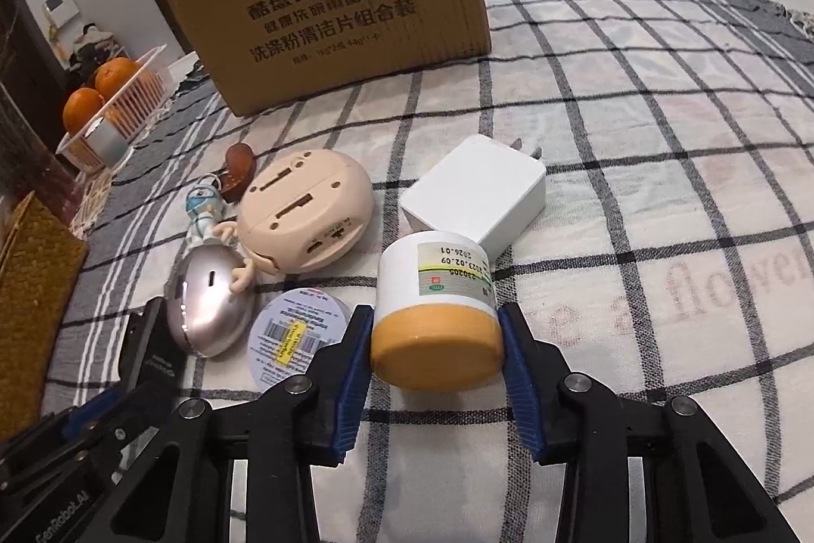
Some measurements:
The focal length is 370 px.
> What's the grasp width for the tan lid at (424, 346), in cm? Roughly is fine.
approximately 4 cm
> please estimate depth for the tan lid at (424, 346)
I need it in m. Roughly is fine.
approximately 0.09 m
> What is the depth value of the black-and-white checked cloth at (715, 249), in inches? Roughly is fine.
approximately 5 in
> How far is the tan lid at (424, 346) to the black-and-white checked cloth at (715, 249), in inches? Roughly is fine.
approximately 5 in
